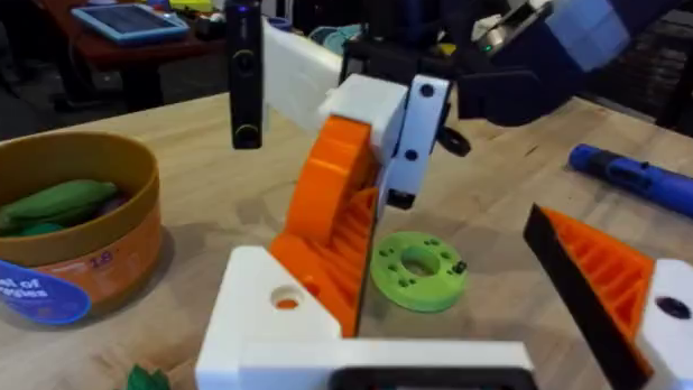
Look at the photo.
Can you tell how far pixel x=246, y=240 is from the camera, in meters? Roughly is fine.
Its depth is about 0.39 m.
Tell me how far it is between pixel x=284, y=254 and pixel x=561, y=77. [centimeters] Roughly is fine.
Just about 25 cm.
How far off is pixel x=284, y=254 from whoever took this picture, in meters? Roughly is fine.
The camera is 0.10 m from pixel x=284, y=254.
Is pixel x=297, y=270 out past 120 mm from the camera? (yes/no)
No.
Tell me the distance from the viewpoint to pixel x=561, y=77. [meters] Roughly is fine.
About 0.27 m from the camera.
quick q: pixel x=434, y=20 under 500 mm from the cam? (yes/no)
Yes.
